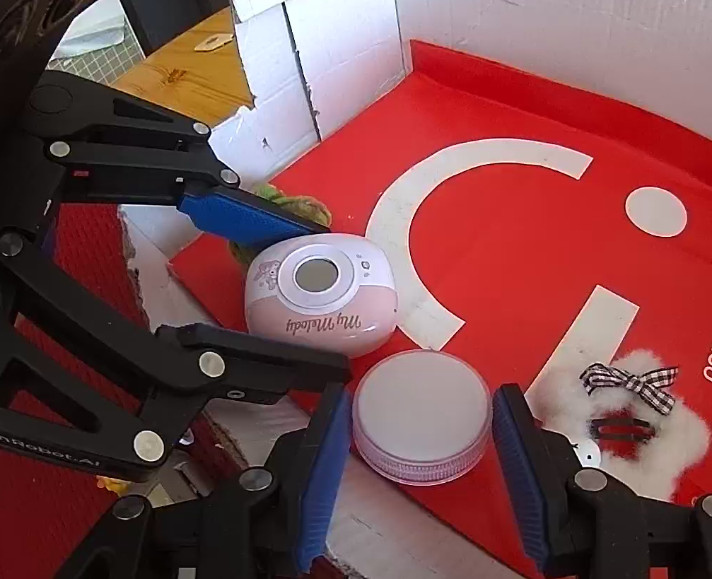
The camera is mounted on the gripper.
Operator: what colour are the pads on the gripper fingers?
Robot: The pads are blue.
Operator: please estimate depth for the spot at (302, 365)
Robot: 12.3 cm
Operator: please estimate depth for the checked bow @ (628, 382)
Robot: 11.4 cm
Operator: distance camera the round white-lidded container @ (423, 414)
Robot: 11.2 cm
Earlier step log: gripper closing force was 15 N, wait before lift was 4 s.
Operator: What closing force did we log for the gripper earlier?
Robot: The logged closing force was 15 N.
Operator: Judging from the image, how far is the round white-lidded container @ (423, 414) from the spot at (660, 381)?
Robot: 7.9 cm
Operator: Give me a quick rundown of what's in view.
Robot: Two black gripper arms with blue pads are working over a red surface with white shapes on it, next to white walls. One gripper is around a round white-lidded container, and the other is at a rounded pink and white My Melody device. A fluffy white item with a checked bow lies on the right.
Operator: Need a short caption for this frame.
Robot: Two robot grippers handle a round lidded container and a My Melody gadget on a red surface.
